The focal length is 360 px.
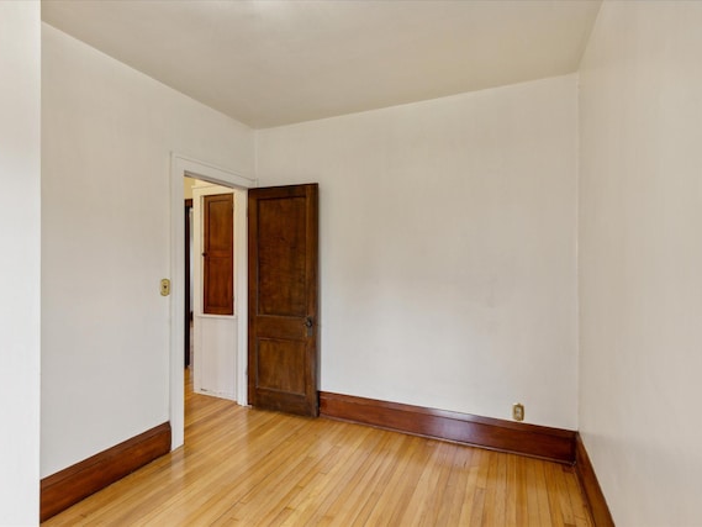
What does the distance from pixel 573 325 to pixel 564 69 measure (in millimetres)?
1787

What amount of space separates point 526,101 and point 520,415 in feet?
7.63

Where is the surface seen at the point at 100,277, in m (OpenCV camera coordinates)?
(-1.60, 0.09, 2.36)

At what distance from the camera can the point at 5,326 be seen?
1.23m

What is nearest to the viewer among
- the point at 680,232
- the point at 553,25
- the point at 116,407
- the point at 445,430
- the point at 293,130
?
the point at 680,232

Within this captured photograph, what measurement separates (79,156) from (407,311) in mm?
2529

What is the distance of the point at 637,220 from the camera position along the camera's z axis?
133 centimetres

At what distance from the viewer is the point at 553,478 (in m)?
2.37

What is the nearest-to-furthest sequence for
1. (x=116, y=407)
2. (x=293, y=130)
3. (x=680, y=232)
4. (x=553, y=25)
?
(x=680, y=232) → (x=553, y=25) → (x=116, y=407) → (x=293, y=130)

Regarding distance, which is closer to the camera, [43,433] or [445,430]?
[43,433]

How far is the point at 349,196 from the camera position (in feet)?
10.9

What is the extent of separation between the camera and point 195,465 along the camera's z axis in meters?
2.58

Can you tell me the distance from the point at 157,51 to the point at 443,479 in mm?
3315

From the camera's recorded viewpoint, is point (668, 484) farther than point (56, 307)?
No

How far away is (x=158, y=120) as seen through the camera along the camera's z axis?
2.74m

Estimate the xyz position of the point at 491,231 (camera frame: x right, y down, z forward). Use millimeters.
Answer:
(1095, -248, 2802)

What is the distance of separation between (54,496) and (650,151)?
10.7 feet

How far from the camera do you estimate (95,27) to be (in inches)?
83.0

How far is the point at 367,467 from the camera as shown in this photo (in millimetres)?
2541

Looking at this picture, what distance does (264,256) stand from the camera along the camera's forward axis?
358cm

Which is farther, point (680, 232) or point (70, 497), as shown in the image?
point (70, 497)

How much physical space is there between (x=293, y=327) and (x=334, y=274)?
0.63 m

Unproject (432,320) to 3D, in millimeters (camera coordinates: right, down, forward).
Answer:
(676, 470, 2993)
